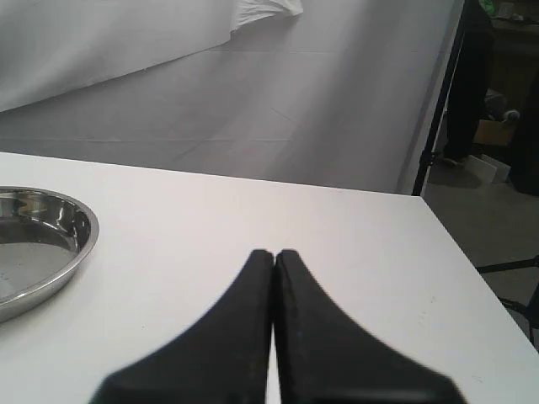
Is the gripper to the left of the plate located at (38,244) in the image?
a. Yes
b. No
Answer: b
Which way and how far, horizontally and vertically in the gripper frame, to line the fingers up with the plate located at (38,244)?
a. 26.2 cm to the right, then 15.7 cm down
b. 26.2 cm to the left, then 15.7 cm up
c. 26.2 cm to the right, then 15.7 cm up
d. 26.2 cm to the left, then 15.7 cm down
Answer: d
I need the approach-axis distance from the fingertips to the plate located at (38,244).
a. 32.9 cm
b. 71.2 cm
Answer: a
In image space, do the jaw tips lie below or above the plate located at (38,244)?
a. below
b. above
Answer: a
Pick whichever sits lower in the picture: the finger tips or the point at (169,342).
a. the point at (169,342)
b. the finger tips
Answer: a
